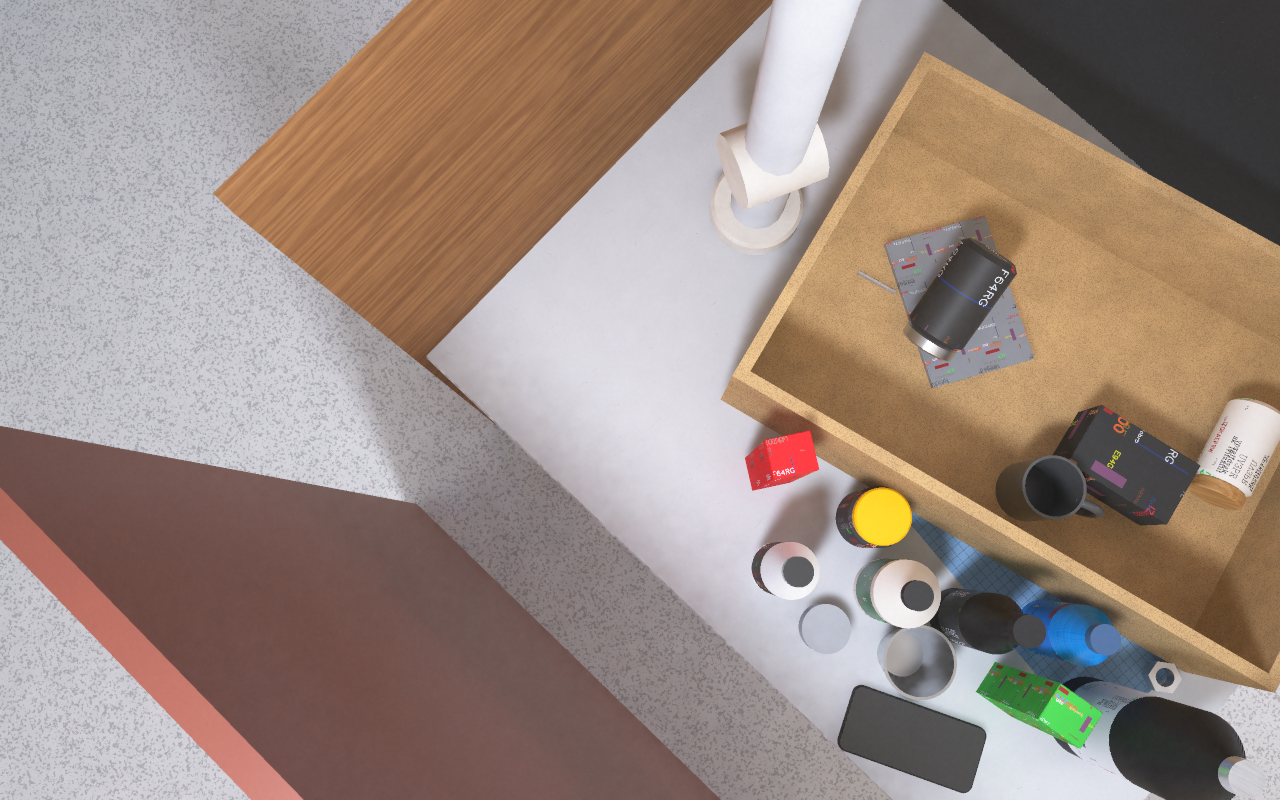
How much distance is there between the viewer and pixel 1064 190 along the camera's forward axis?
115.7 centimetres

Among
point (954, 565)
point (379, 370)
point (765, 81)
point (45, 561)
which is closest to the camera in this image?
point (45, 561)

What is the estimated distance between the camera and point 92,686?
6.093ft

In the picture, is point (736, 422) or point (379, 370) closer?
point (736, 422)

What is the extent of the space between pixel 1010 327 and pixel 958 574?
0.956 ft

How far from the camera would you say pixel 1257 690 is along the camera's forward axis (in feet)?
6.04

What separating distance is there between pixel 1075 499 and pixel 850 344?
0.975 ft

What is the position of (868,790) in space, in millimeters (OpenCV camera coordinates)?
(401, 685, 1823)

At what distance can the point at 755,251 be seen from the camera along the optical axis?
1213 millimetres

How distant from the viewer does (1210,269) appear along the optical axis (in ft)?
3.74

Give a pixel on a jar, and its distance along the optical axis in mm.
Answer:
[1236, 453], 1132 mm

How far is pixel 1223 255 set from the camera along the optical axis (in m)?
1.10

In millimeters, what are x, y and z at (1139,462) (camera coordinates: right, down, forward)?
(542, 68, 1127)

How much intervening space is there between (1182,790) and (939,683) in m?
0.25

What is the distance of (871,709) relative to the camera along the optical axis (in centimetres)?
115.0

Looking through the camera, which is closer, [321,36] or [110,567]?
[110,567]

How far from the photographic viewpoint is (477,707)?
1036 millimetres

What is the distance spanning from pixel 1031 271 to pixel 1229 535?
0.37 m
